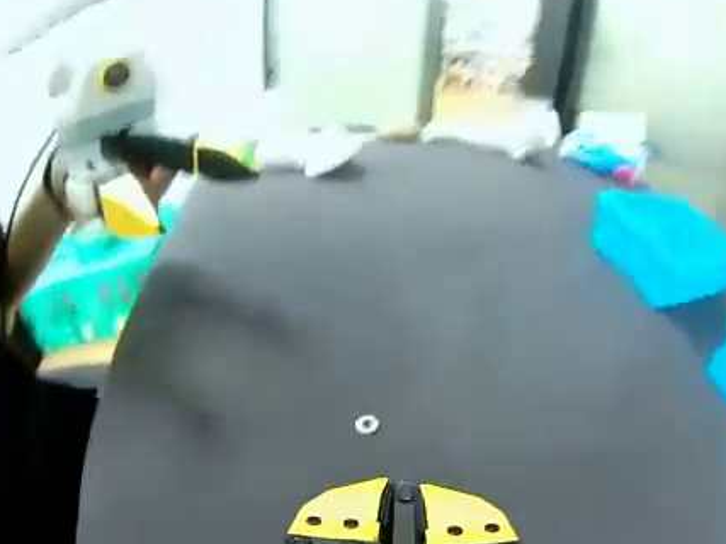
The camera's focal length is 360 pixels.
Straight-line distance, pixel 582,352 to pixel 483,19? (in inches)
About 61.4 in
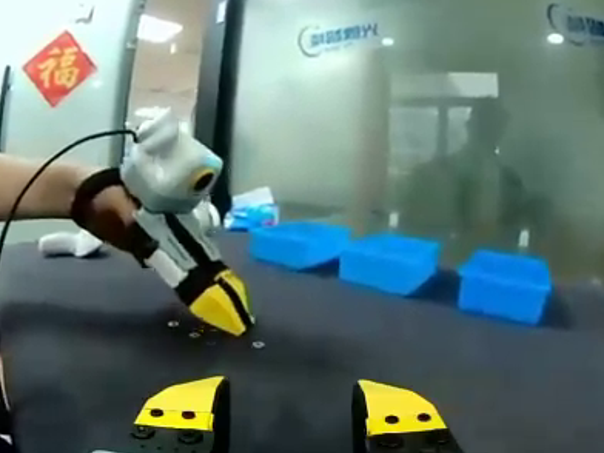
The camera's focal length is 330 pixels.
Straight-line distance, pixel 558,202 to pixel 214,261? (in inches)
About 23.6 in
